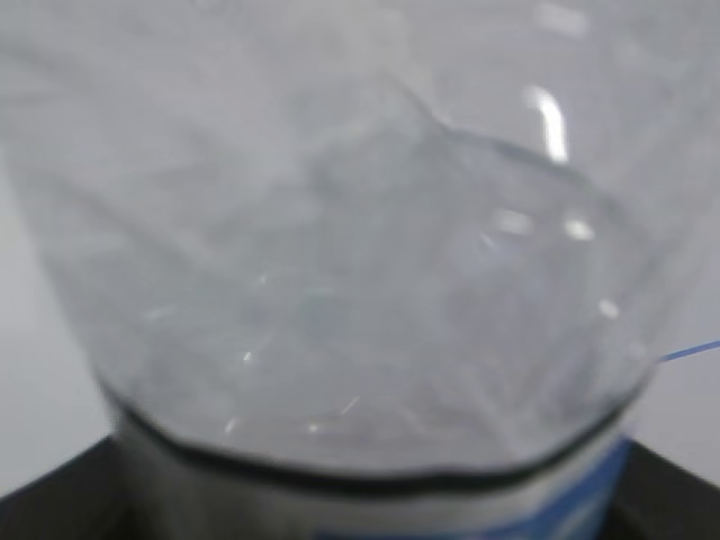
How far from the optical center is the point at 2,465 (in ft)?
1.167
